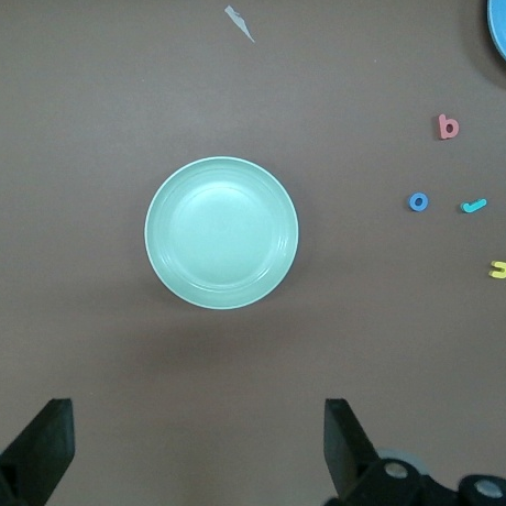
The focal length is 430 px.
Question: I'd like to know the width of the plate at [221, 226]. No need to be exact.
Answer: 20 centimetres

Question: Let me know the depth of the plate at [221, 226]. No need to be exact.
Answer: 57 centimetres

